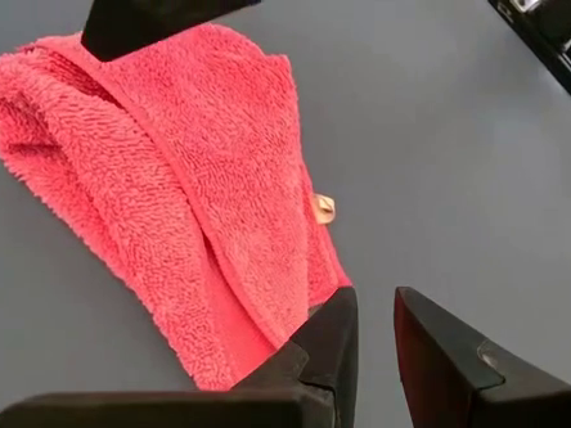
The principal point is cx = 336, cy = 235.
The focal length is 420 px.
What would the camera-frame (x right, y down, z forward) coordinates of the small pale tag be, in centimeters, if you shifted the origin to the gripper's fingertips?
-1.9, -4.0, 16.8
